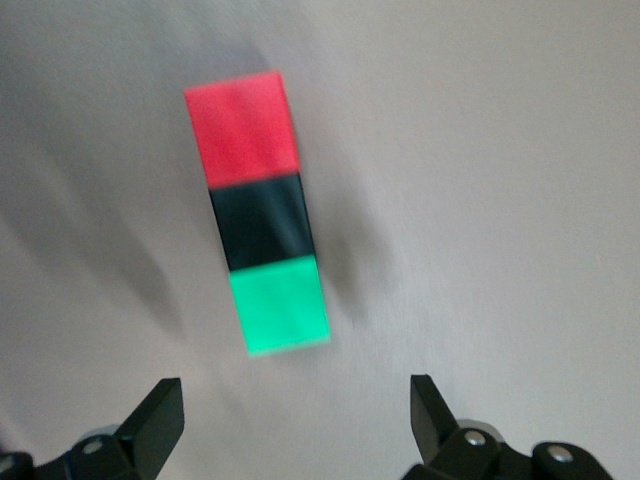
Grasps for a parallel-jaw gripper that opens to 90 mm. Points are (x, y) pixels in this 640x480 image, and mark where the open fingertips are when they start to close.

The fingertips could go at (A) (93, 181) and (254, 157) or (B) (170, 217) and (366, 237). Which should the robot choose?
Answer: B

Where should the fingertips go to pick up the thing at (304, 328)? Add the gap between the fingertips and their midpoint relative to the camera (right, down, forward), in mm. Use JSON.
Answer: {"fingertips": [[203, 223], [330, 199]], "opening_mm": 57, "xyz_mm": [-25, -13, 172]}

